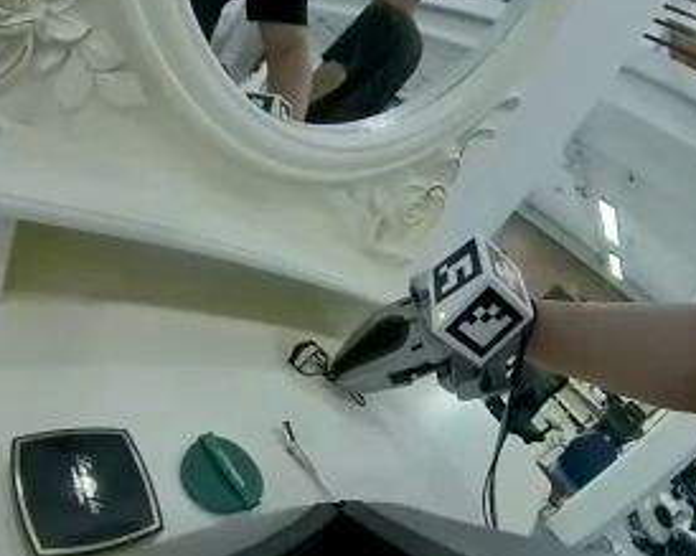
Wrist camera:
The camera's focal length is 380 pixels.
The surface at x=585, y=176 lies at a distance from the surface at x=420, y=247 of about 400.7cm.
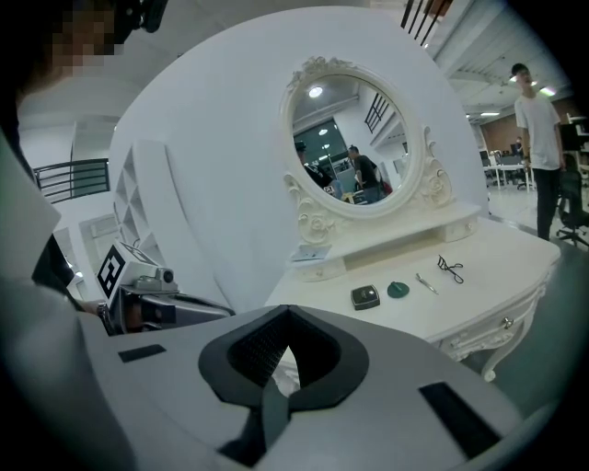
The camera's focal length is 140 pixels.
The surface at x=381, y=274 lies at a distance from the surface at x=375, y=260 of about 8.9cm.
